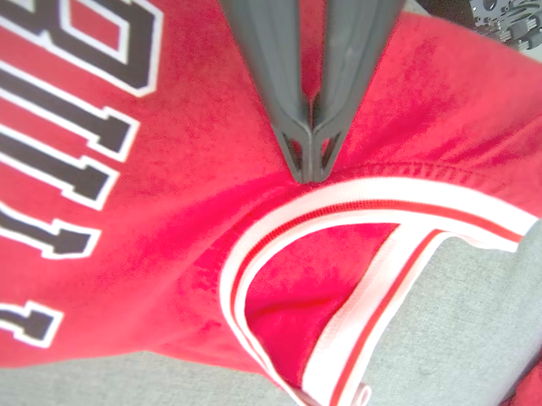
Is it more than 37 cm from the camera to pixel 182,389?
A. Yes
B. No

B.

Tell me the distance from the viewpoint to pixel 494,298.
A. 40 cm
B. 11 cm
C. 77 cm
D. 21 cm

D.

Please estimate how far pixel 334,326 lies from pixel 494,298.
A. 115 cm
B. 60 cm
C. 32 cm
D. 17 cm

D.

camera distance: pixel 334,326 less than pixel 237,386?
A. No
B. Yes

B.

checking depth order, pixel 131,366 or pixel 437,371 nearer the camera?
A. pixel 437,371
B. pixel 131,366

B.

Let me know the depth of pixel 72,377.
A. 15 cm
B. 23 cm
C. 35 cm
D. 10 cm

A.

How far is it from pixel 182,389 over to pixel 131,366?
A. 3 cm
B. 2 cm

A.

